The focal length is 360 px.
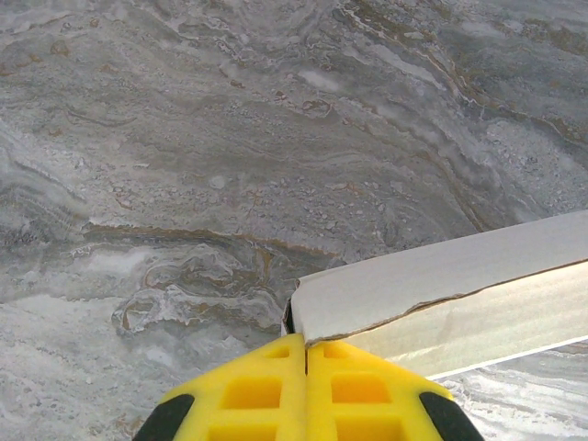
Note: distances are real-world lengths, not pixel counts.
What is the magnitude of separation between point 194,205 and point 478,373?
0.689ft

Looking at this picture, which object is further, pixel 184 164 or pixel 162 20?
pixel 162 20

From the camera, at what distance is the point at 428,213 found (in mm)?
252

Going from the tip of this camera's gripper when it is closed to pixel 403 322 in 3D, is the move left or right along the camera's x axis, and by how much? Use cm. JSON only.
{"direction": "right", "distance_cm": 2.6}

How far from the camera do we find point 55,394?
7.91 inches

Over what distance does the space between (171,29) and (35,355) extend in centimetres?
25.0

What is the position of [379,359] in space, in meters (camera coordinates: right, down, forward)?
(0.017, 0.029, 0.075)

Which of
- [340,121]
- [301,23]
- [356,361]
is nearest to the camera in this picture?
[356,361]

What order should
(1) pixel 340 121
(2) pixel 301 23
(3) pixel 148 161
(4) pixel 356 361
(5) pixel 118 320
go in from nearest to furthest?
(4) pixel 356 361, (5) pixel 118 320, (3) pixel 148 161, (1) pixel 340 121, (2) pixel 301 23

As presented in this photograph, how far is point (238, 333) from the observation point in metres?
0.218

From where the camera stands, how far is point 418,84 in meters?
0.287

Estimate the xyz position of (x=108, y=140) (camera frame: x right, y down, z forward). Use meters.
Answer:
(-0.134, -0.057, 0.253)

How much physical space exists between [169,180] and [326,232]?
11.3 cm

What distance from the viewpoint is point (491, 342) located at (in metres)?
0.101

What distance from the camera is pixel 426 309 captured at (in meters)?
0.094

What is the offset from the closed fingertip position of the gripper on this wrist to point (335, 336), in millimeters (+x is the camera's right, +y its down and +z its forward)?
(8, -7, -5)

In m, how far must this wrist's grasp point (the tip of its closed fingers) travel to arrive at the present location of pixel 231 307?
0.138

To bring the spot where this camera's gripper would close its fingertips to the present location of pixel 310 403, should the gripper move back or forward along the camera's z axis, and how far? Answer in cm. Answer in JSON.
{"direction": "back", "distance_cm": 3.3}

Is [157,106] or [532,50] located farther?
[532,50]

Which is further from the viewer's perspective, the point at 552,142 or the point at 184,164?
the point at 552,142

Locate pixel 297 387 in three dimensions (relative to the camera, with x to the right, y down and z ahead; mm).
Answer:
(0, 30, 65)

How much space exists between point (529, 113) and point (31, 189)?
0.372 metres

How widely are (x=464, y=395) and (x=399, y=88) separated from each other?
0.222m

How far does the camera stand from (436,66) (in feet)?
0.966

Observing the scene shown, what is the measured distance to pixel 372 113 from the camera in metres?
0.275

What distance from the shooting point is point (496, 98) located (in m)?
0.288

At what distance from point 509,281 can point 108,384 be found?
21.2 centimetres
